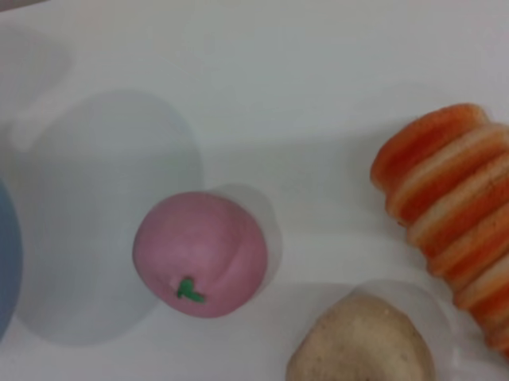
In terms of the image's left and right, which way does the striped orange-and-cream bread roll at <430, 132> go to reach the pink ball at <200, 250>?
left

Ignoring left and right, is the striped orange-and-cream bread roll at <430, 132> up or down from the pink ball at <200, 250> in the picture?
up

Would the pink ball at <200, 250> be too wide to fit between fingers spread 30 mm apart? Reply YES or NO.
YES

